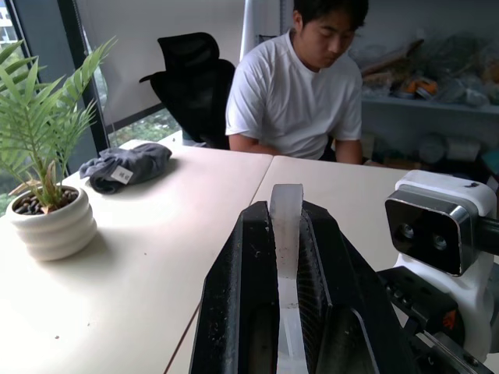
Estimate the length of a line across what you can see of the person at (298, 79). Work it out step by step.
Actual size ≈ 43.3 cm
Edge pixels: (234, 76), (362, 82)
Size in the image = √((362 − 234)² + (82 − 76)²) = 128 px
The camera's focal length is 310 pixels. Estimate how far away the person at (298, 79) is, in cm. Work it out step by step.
Depth = focal length × actual size / size in the image = 310 × 43.3 / 128 = 104.9 cm
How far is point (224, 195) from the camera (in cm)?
56.7
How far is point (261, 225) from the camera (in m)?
0.08
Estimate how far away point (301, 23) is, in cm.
81.8
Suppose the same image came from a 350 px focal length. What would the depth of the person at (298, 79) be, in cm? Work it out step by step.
Depth = focal length × actual size / size in the image = 350 × 43.3 / 128 = 118.4 cm
